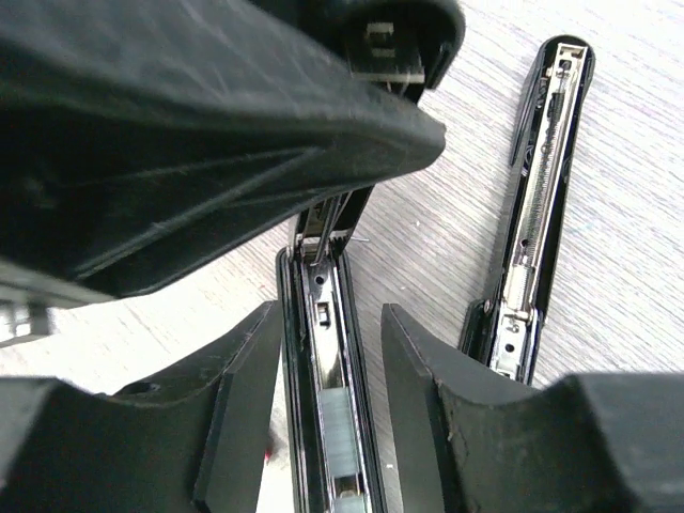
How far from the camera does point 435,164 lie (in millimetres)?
227

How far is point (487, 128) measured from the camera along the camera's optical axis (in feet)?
0.75

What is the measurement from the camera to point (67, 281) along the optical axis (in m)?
0.06

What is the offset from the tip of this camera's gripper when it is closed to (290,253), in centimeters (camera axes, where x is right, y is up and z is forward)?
(-2.0, 2.1, 5.3)

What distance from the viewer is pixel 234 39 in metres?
0.04

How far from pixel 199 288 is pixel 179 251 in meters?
0.15

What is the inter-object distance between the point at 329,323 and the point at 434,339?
0.282ft

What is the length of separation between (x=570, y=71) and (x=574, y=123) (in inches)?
1.11

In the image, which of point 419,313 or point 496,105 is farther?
point 496,105

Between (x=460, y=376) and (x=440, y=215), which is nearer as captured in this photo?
(x=460, y=376)

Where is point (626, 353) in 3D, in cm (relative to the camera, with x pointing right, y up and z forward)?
(13.5, -4.3, 19.3)

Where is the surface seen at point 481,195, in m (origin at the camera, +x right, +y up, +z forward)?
(0.076, 0.035, 0.220)

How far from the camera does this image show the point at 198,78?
4.0 cm

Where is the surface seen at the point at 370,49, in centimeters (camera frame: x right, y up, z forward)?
(0.6, 3.5, 6.8)

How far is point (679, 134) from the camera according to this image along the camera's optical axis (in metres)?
0.21

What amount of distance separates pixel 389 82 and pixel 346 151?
15 millimetres

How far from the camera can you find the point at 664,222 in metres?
0.20

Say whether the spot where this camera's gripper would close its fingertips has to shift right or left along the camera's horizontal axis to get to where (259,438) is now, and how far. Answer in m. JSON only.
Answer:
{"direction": "left", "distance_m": 0.018}

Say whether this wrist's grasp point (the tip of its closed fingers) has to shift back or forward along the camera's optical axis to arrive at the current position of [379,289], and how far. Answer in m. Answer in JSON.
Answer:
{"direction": "forward", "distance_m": 0.066}

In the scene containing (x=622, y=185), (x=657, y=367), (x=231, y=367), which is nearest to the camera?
(x=231, y=367)

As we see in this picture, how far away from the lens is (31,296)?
67 mm

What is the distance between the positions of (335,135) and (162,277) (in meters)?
0.05

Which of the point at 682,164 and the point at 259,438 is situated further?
the point at 682,164

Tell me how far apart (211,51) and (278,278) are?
0.17 metres

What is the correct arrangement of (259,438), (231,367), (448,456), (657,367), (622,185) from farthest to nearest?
(622,185), (657,367), (259,438), (231,367), (448,456)

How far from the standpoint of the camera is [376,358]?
8.17 inches

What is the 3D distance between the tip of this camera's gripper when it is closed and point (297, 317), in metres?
0.04
